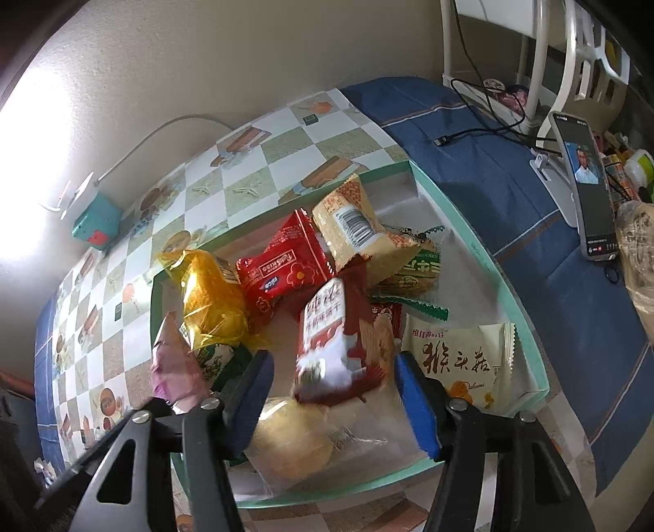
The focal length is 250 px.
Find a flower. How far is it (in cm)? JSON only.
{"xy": [297, 276], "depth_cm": 17.0}
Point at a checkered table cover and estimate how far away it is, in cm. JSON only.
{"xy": [262, 172], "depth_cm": 28.8}
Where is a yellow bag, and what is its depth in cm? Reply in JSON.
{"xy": [212, 294], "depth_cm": 16.0}
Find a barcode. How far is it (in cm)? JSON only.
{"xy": [356, 229], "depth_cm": 15.9}
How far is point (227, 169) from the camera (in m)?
0.312
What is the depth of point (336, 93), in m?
0.318
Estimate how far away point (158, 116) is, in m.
0.266
